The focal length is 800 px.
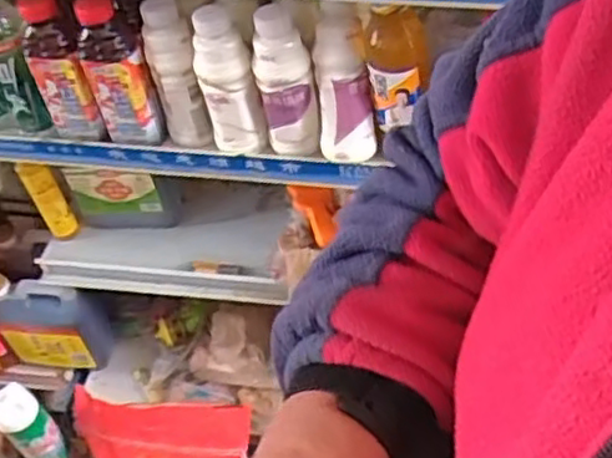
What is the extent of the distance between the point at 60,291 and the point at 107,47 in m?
0.497

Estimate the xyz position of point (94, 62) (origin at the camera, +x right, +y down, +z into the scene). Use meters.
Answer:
(-0.241, -0.191, 0.928)

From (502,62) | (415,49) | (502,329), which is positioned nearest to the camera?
(502,329)

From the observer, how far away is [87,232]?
1.279 m

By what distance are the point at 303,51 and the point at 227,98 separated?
11.2 centimetres

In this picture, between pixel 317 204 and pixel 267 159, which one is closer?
pixel 267 159

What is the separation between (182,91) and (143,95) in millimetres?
54

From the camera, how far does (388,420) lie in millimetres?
329

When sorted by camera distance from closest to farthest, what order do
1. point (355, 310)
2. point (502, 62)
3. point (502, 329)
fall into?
point (502, 329) < point (502, 62) < point (355, 310)

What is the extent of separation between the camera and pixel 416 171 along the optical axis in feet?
1.257

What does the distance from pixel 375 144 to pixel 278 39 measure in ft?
0.555

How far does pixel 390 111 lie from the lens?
0.886 meters

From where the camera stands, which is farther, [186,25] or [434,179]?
[186,25]

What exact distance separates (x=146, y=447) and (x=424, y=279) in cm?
98.2

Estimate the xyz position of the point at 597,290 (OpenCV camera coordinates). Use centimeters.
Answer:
(8.9, 1.9, 24.2)

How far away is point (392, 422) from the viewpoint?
12.96 inches

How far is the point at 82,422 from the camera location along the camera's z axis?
1289mm

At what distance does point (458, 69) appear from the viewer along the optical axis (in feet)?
1.177

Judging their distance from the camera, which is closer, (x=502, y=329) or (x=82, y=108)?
(x=502, y=329)

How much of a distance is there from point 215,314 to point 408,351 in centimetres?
108.0

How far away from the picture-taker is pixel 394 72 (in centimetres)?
84.1

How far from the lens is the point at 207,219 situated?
1.273 meters

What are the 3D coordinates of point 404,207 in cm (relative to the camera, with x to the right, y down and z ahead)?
(4.6, -1.0, 37.1)
